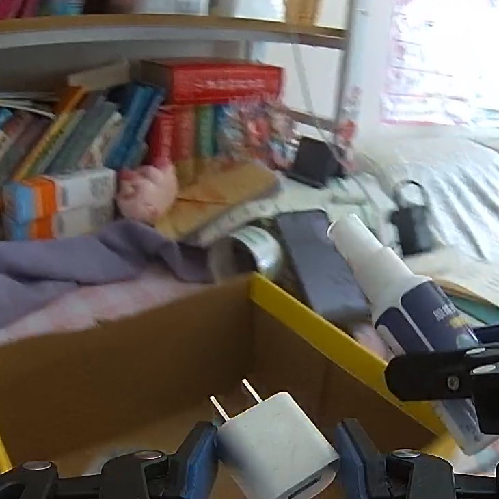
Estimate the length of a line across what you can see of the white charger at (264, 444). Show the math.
Actual size ≈ 2.6 cm
Edges: (230, 468), (307, 416)
Size in pixels = √((307 - 230)² + (468 - 416)²) = 93 px
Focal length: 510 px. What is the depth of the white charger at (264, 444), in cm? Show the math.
Distance from the camera = focal length × actual size / size in pixels = 510 × 2.6 / 93 = 14.3 cm
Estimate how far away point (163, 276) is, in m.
0.660
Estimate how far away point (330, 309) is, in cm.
57.8
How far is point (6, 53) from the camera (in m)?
0.626
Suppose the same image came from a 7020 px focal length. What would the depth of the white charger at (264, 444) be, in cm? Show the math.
Distance from the camera = focal length × actual size / size in pixels = 7020 × 2.6 / 93 = 196.3 cm
